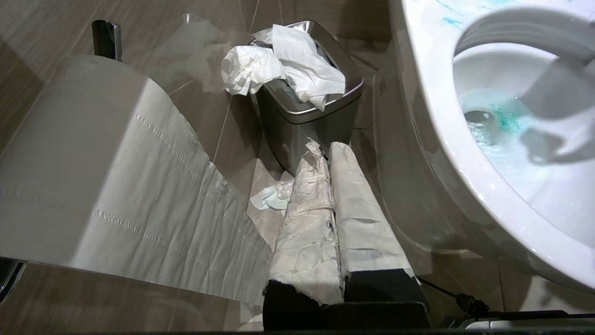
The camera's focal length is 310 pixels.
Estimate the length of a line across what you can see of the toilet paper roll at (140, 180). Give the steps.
Physical size ≈ 9.4 cm
Edges: (122, 276), (159, 86)
Size in pixels = sqrt((159 - 122)^2 + (276 - 86)^2) = 194 px
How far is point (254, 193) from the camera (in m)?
0.77
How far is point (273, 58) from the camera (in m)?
0.54
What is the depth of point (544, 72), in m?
0.52
